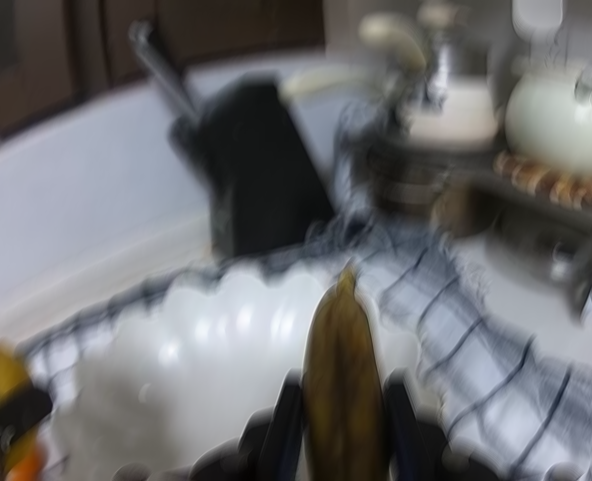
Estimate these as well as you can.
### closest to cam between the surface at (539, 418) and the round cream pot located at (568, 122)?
The surface at (539, 418)

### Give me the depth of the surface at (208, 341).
About 0.328 meters

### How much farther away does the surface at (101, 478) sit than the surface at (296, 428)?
About 0.107 meters

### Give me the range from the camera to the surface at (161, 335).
About 0.319 meters

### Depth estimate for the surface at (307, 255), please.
About 0.460 meters

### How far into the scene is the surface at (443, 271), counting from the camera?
About 0.391 meters

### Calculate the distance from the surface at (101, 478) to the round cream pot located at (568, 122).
About 0.522 meters

